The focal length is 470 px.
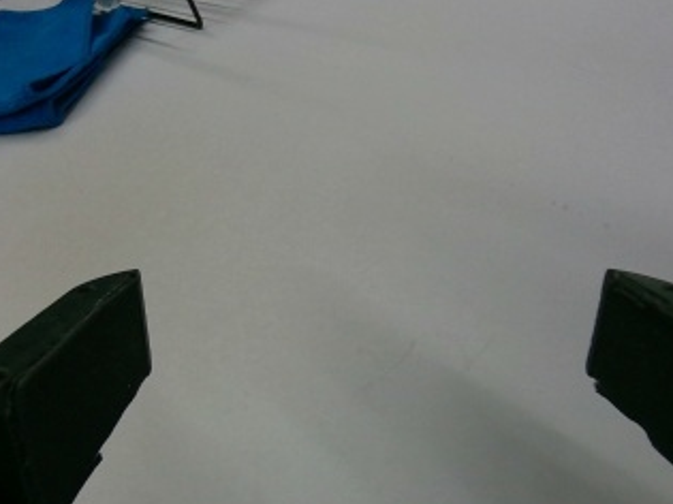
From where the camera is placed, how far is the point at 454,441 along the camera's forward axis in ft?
0.450

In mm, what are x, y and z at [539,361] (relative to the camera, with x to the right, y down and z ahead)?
(64, 35, 147)

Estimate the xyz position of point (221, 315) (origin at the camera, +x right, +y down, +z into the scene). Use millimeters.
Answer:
(-45, 25, 180)

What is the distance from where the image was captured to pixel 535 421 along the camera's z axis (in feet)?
0.447

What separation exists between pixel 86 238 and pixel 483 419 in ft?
0.642

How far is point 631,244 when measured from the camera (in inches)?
6.54

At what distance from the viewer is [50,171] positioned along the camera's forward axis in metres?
0.266

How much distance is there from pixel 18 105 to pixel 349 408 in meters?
0.296

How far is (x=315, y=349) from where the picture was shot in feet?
0.538

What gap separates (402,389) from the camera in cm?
14.9

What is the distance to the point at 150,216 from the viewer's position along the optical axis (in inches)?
8.82

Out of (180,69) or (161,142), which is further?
(180,69)

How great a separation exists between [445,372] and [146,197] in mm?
170

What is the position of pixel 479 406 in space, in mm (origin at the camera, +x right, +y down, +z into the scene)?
(43, 47, 142)

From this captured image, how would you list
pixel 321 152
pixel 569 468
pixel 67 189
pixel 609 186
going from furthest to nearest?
pixel 67 189, pixel 321 152, pixel 609 186, pixel 569 468

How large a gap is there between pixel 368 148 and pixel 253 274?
0.085m

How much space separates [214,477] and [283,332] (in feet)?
0.173

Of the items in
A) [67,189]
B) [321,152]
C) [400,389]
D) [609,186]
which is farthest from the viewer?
[67,189]

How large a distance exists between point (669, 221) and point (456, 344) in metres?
0.092

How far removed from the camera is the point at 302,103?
25.9 centimetres

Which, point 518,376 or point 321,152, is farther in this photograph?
point 321,152

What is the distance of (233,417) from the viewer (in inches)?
6.05

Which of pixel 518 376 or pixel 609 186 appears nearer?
pixel 518 376
